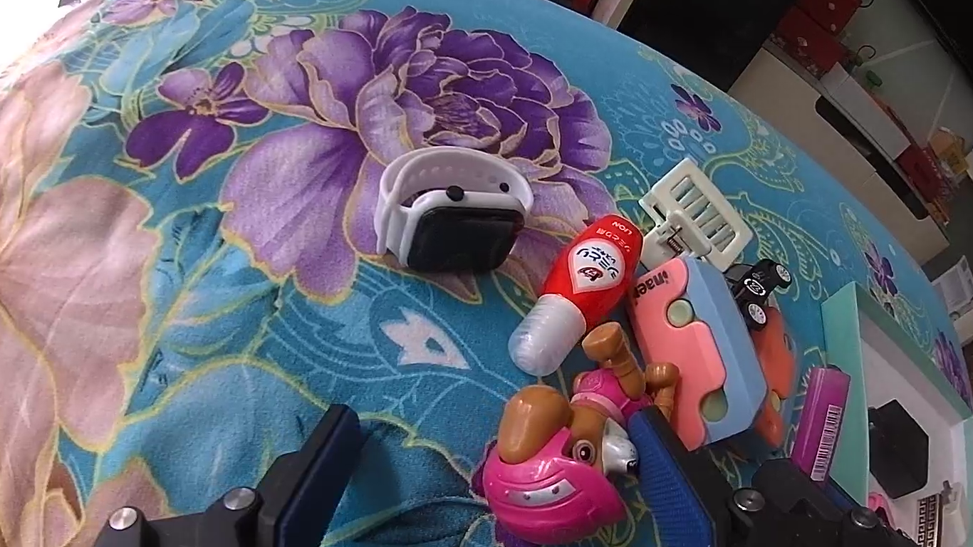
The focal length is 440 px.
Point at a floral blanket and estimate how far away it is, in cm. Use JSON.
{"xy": [151, 281], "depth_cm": 11.4}
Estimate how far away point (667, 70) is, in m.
0.293
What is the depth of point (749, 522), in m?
0.064
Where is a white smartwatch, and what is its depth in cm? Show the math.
Pixel: (451, 211)
Opposite edges: (377, 200), (523, 221)
Size in the image = √((523 − 377)² + (221 − 200)²) = 148 px
Real size ≈ 4.8 cm
Distance from the camera = focal length × real size ÷ size in the image = 440 × 4.8 ÷ 148 = 14.3 cm
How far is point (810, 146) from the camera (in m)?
1.090
